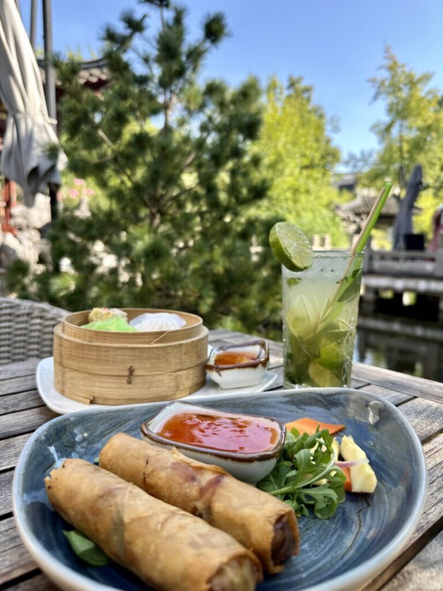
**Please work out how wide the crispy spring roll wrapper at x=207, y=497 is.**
Best guess: 30 millimetres.

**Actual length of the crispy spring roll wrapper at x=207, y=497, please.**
It's 122 millimetres long.

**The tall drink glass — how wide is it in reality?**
69 millimetres or so.

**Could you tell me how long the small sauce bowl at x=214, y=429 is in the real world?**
It's 91 millimetres long.

